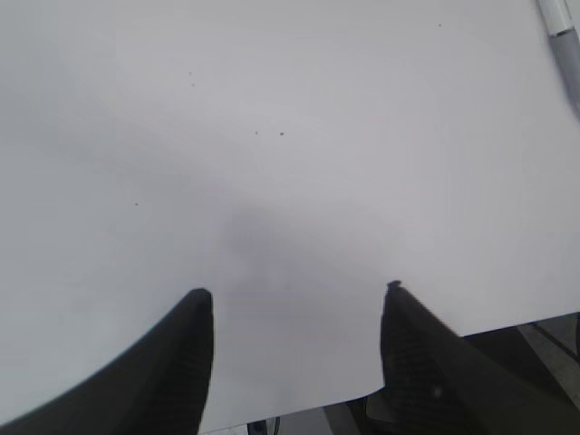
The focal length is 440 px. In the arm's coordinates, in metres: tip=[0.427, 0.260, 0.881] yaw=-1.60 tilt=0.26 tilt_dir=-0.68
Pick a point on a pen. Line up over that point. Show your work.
Pen: pixel (563, 44)
Going straight down, the gripper lands at: (261, 234)
Gap right in the image ≈ 0.149 m
Gap up in the image ≈ 0.093 m
Image right, in the arm's axes = (cos(yaw), sin(yaw)) = (cos(-1.60), sin(-1.60)) = (-0.029, -1.000)
Image up, in the arm's axes = (-sin(yaw), cos(yaw)) = (1.000, -0.029)
Move = gap right * image right + gap up * image up = 0.149 * (-0.029, -1.000) + 0.093 * (1.000, -0.029) = (0.089, -0.152) m
Goal = tip + move = (0.427, 0.260) + (0.089, -0.152) = (0.516, 0.108) m
Length of the move = sqrt(0.089^2 + (-0.152)^2) = 0.176 m
Already lined up (within 0.02 m)? 0.176 >= 0.02, so no
